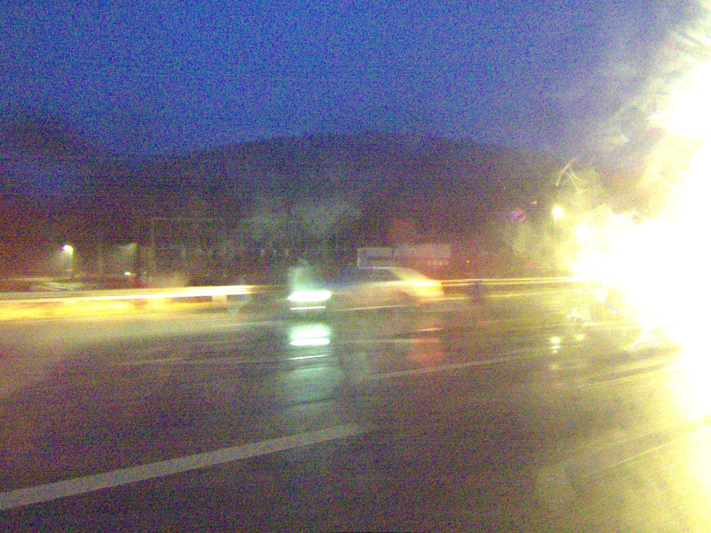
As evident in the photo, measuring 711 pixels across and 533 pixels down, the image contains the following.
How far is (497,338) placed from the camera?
29.2 feet

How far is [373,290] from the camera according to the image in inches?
516

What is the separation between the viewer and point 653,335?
9.39 metres

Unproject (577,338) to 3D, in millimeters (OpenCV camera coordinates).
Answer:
(4560, 1416, 8819)

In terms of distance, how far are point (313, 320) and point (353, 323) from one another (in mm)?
2189

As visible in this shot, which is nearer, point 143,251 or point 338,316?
point 338,316

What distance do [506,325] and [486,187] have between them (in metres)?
3.18

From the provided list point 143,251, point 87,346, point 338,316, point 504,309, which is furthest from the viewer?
point 143,251

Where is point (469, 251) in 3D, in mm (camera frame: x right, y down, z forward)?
(2760, -344, 10455)

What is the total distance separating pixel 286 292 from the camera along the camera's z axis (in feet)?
67.2

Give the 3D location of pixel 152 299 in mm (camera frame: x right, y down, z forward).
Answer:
(-7505, 1186, 16505)

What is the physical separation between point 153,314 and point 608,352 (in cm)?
1272

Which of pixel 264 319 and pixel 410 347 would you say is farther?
pixel 264 319

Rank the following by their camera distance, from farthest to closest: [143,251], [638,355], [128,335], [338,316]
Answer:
[143,251] → [338,316] → [128,335] → [638,355]

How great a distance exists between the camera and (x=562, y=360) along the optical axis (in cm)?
689

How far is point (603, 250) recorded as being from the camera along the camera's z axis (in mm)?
33857

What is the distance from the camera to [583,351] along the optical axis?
757cm

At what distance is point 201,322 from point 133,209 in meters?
29.6

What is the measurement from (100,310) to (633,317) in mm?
15632

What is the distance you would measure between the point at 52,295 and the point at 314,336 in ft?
28.7

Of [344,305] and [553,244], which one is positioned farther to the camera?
[553,244]

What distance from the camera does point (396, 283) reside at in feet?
44.4

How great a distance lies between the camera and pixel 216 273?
19.6m
